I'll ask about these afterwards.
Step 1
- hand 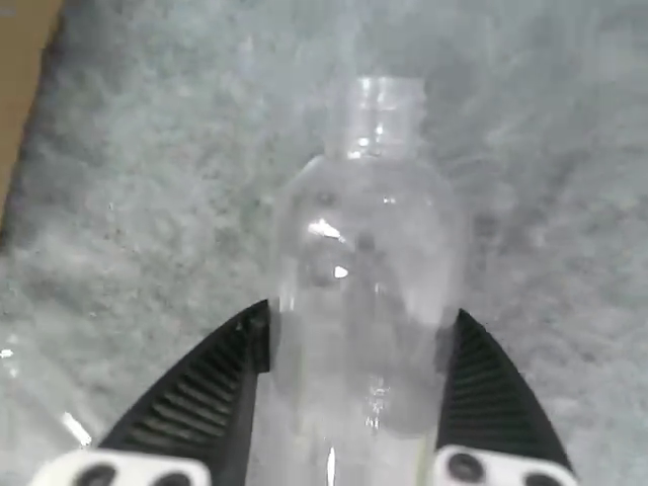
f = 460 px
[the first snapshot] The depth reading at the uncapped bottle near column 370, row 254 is 4.8 in.
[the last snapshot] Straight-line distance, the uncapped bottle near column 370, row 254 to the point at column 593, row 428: 4.3 in.
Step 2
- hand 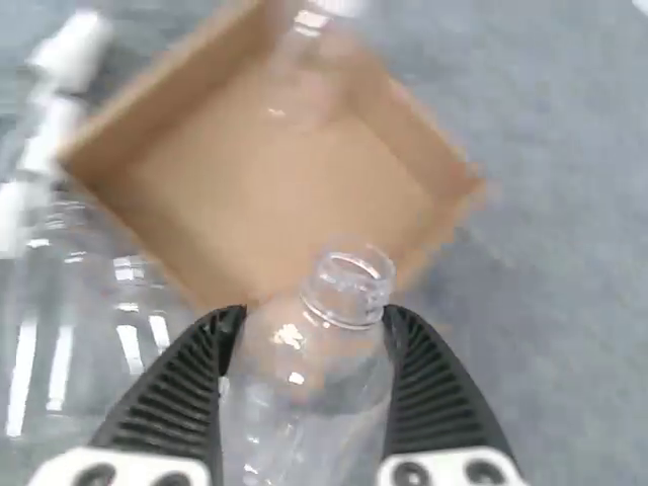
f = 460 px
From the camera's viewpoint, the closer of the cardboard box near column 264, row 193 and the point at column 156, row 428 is the point at column 156, row 428.
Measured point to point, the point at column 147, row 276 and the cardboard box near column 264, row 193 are 3.8 in apart.
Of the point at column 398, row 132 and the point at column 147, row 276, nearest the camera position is the point at column 147, row 276.
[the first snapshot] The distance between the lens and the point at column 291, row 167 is 4.8 in.
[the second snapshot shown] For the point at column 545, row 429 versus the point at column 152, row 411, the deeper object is the point at column 545, row 429.
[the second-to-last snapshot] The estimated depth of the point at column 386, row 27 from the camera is 4.3 in.
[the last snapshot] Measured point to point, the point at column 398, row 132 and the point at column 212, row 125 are 5.2 in apart.
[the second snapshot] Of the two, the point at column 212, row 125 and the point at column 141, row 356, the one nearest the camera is the point at column 141, row 356.
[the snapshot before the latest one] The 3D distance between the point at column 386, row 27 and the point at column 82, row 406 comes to 5.9 in.
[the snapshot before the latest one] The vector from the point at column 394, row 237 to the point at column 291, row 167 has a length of 1.3 in.
